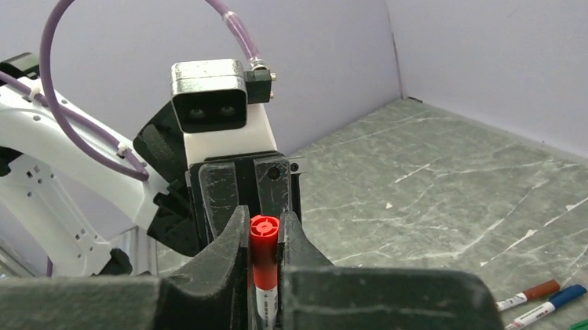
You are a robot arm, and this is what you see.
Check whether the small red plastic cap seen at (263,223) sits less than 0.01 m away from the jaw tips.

no

